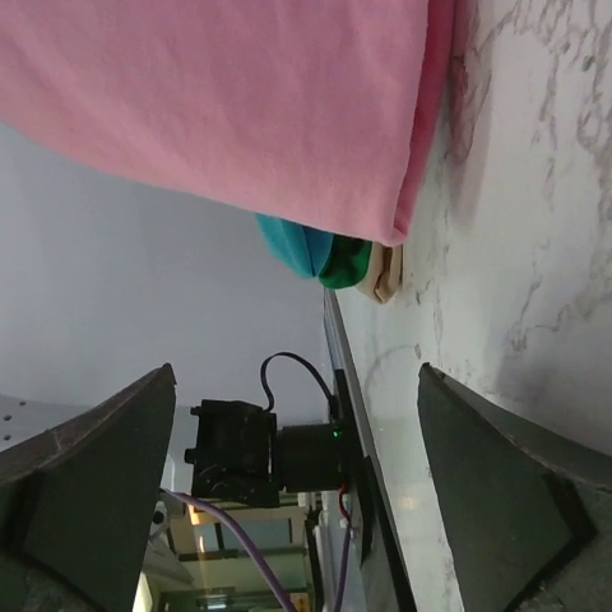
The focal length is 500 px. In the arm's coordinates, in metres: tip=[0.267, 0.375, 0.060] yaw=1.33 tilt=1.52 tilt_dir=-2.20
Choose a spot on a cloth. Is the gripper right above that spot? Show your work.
Cloth: pixel (287, 109)
Where the gripper would land: (486, 368)
Error right in the picture ≈ -0.053 m
Error up in the picture ≈ 0.069 m
Picture right, in the arm's axes = (cos(yaw), sin(yaw)) = (cos(1.33), sin(1.33)) = (0.238, 0.971)
Picture up, in the arm's axes = (-sin(yaw), cos(yaw)) = (-0.971, 0.238)
Move = error right · picture right + error up · picture up = -0.053 · (0.238, 0.971) + 0.069 · (-0.971, 0.238) = (-0.080, -0.035) m
New position = tip + move = (0.267, 0.375) + (-0.080, -0.035) = (0.187, 0.340) m
Length of the move = √((-0.080)² + (-0.035)²) = 0.087 m
Lined up (within 0.02 m)? 0.087 ≥ 0.02, so no
